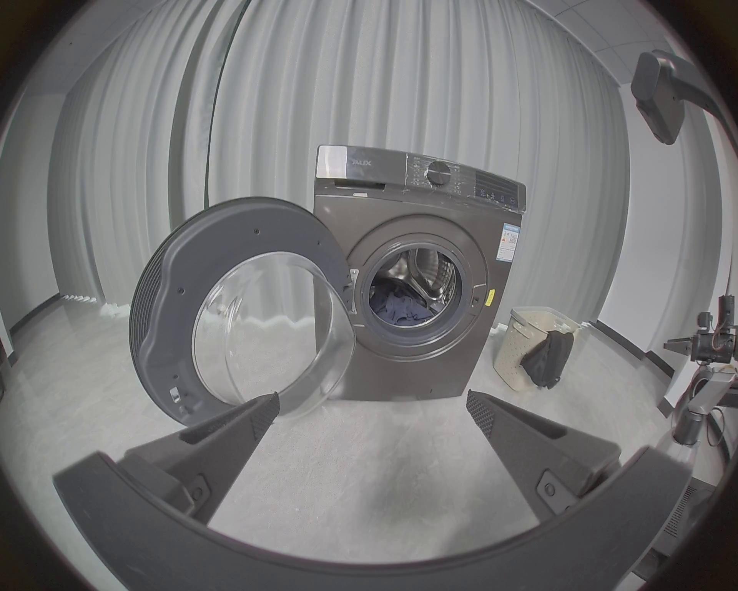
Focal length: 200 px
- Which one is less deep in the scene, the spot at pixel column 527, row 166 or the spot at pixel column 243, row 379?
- The spot at pixel column 243, row 379.
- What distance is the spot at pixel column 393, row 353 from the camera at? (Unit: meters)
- 0.634 metres.
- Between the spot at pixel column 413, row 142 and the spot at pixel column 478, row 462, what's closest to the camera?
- The spot at pixel column 478, row 462.
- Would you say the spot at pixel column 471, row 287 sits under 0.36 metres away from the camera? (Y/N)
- N.
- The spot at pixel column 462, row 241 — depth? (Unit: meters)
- 0.506 metres.
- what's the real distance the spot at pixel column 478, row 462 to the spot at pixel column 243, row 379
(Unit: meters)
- 0.752 metres.
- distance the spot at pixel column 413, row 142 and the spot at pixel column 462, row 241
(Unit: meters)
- 0.683 metres.
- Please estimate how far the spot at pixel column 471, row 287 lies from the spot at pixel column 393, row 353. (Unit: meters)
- 0.321 metres.
